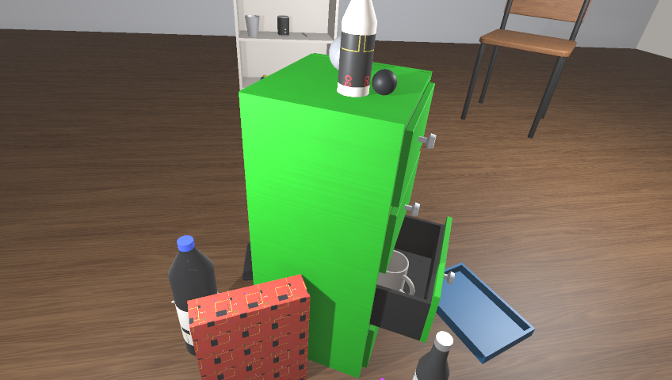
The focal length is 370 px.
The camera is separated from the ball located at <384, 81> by 22.3 inches.
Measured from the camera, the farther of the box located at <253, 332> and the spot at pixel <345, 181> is the box located at <253, 332>.
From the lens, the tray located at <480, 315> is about 39.2 inches away.
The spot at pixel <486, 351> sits 35.6 inches from the camera.
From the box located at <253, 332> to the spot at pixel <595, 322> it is 36.3 inches.
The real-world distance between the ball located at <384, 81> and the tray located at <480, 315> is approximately 28.8 inches.
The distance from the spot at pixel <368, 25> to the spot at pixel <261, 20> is 83.4 inches.
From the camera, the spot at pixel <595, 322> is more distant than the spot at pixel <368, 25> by 18.9 inches.
